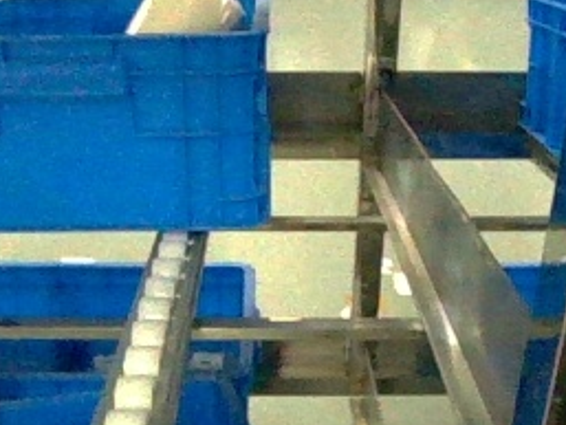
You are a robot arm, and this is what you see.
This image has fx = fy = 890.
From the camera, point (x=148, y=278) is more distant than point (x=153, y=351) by 9.9 cm.
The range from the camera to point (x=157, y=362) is 56.0 cm.
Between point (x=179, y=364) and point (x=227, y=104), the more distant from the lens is point (x=227, y=104).
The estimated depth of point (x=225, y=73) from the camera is 68.4 cm.
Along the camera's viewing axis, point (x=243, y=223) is 73.6 cm out.
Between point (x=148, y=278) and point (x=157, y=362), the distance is 11.6 cm.
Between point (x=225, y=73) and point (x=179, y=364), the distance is 22.7 cm.
